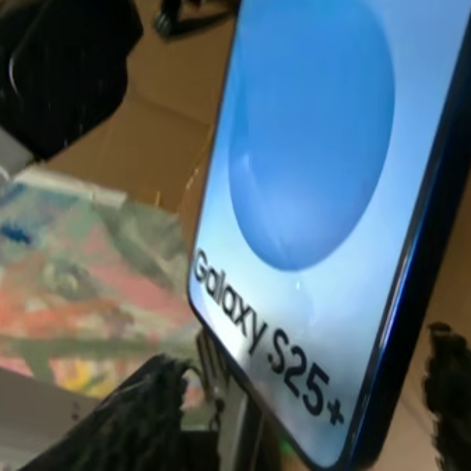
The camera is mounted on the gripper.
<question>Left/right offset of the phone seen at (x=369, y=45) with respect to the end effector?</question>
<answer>1.3 cm to the right.</answer>
